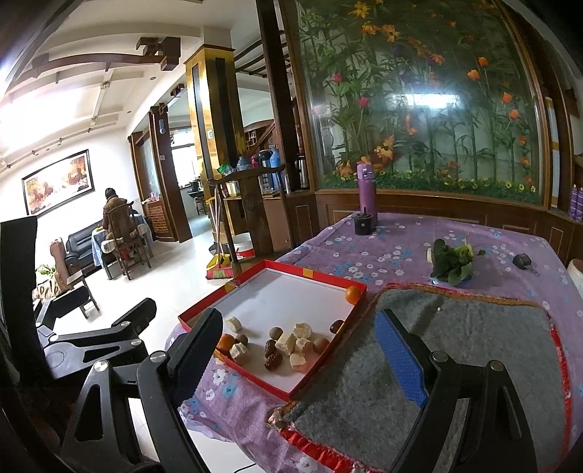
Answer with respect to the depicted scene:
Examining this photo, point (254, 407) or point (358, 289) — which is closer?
point (254, 407)

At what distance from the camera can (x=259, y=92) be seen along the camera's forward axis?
3.84 metres

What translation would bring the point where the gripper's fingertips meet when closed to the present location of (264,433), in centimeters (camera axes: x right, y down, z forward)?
(-3.9, 17.3, 6.2)

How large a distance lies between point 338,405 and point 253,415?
10.4 centimetres

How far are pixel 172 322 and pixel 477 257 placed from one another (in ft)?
6.46

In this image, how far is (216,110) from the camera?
1.87 meters

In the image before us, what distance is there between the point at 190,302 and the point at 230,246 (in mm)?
964

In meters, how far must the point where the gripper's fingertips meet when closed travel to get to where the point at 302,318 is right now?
0.26

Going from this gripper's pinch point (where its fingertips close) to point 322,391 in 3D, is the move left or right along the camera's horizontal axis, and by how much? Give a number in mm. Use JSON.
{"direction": "right", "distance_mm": 29}

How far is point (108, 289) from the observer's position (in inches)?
87.35

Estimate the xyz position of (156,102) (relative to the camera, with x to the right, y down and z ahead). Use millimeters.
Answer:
(-2311, -2429, 2531)

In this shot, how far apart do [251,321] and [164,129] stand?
155.75 inches

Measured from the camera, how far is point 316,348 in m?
0.30

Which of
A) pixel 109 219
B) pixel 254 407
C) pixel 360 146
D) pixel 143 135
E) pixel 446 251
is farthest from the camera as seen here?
pixel 143 135

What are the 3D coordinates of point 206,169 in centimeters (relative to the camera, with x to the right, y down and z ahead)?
(-98.7, -88.7, 218.3)

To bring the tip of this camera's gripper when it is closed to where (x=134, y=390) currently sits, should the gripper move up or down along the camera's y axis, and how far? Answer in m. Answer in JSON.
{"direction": "down", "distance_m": 0.020}

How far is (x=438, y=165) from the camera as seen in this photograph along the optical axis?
1.18 metres

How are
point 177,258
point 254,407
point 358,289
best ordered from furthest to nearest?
point 177,258 → point 358,289 → point 254,407

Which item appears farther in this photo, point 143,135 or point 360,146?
point 143,135

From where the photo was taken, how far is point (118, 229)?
2277mm

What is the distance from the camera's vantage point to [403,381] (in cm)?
7.7

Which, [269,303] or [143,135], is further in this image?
[143,135]

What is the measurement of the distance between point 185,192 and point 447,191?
485.5cm

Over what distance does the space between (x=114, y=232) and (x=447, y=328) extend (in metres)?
3.31

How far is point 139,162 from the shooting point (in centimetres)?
367.2

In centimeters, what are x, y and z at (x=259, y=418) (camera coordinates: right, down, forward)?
(-4.5, 20.0, 20.9)

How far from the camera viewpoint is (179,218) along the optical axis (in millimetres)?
3512
